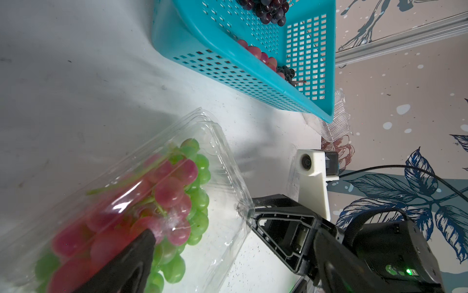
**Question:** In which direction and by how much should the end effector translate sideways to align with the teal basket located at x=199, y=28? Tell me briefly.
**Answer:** About 0.018 meters left.

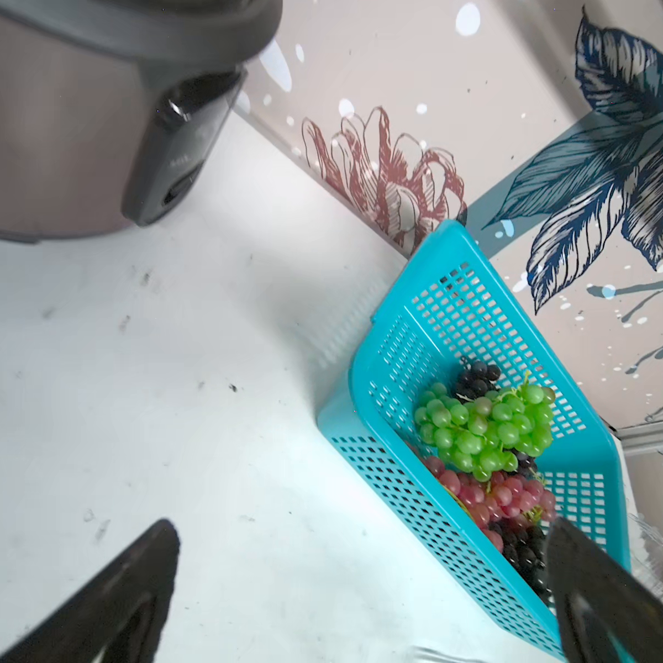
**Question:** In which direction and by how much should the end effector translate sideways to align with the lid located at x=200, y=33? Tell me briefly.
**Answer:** About 0.061 meters left.

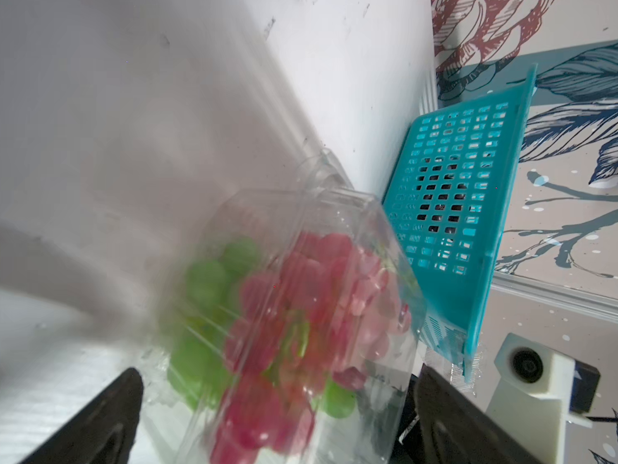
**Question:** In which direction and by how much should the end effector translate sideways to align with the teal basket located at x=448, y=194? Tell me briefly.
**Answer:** About 0.155 meters right.

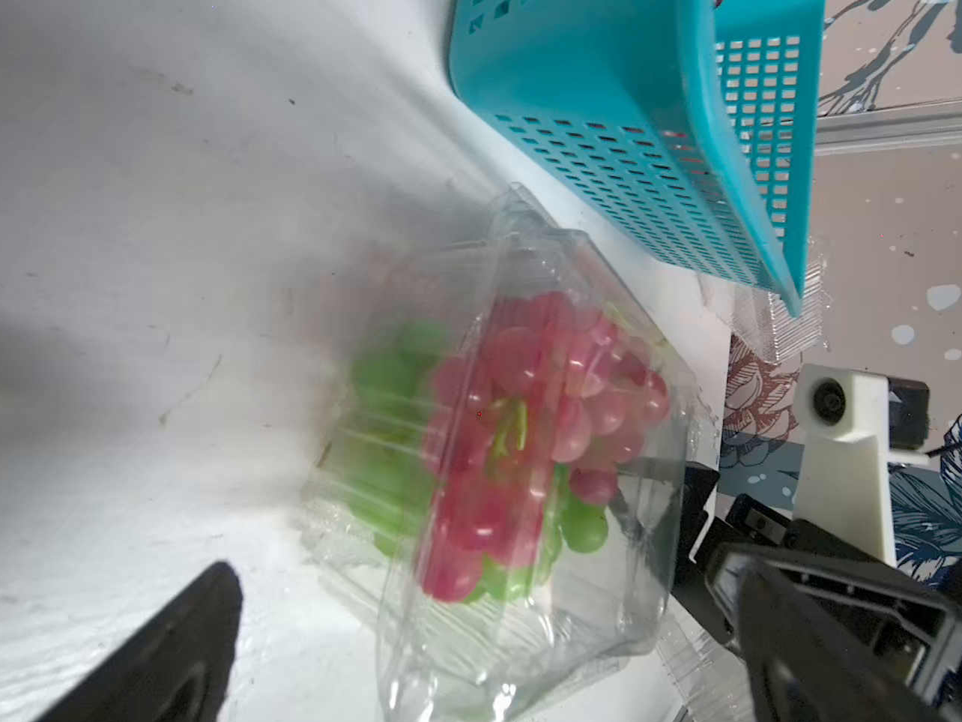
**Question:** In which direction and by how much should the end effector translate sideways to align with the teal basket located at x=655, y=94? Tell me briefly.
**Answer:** About 0.046 meters right.

